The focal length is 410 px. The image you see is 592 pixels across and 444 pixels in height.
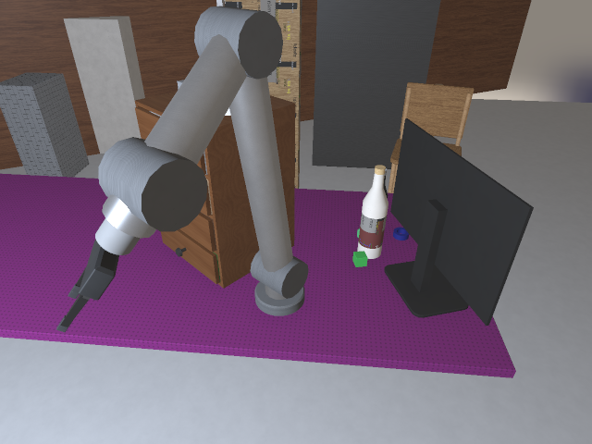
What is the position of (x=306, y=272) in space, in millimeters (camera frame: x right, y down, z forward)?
(28, 134, 1084)

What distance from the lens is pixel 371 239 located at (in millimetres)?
1255

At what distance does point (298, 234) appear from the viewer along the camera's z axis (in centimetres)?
140.7

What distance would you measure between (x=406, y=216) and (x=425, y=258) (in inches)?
6.93

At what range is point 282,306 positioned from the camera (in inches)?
42.10

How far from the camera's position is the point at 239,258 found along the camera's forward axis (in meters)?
1.17

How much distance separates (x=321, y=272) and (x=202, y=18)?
774 millimetres

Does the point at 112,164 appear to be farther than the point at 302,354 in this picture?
No

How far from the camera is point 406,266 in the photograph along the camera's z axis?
1.25 meters

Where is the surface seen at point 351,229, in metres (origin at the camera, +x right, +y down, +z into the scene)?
(0.196, 0.028, 1.433)

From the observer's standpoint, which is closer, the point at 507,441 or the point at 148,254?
the point at 148,254

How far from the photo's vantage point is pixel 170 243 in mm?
1295

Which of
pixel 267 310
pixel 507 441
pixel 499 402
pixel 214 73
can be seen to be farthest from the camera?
pixel 499 402

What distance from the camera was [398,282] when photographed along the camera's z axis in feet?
3.90

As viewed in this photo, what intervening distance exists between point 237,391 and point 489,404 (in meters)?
1.06

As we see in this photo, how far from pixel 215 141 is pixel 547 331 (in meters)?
1.94

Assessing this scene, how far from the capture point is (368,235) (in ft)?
4.10
